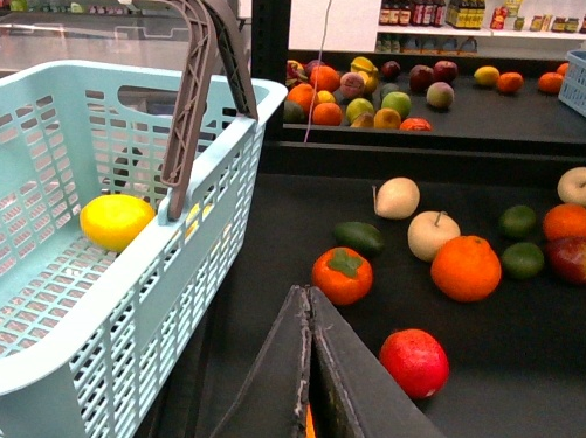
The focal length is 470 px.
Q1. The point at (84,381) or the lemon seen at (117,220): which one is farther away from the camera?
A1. lemon seen at (117,220)

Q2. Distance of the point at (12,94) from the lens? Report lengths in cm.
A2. 43.3

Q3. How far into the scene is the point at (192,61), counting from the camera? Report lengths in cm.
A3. 24.4

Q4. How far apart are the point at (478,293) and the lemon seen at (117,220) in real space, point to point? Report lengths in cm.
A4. 51.6

